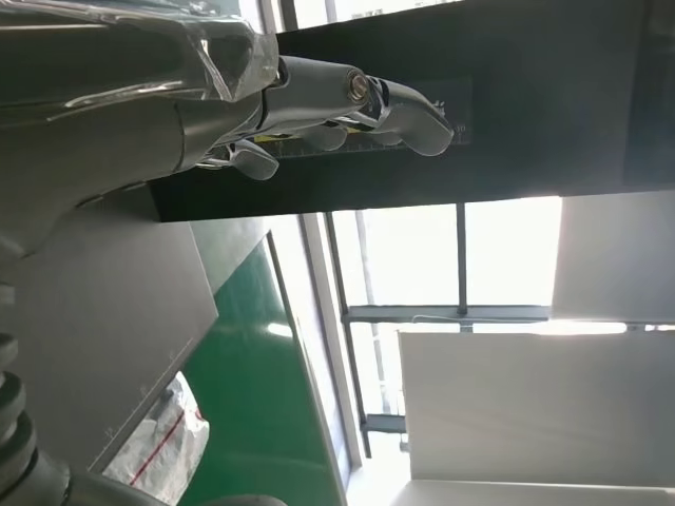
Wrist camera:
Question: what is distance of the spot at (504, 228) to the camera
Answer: 208.2 centimetres

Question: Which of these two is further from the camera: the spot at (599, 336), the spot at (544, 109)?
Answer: The spot at (599, 336)

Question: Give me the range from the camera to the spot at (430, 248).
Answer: 220.5 centimetres

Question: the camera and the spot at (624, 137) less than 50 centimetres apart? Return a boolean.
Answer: True

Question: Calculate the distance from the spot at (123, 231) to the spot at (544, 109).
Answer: 35.8 centimetres

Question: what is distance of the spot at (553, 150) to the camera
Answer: 34.8 centimetres

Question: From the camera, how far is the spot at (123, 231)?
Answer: 40.2 centimetres

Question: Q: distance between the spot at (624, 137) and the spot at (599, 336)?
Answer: 189.7 centimetres

